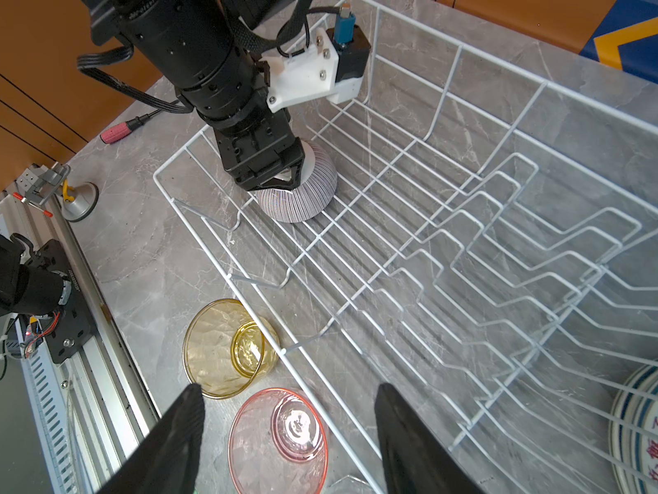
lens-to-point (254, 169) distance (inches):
9.3
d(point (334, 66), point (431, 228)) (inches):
8.6
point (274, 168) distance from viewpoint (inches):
9.5
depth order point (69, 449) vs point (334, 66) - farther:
point (69, 449)
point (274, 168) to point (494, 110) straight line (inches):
13.1
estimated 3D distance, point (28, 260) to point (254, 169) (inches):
19.1
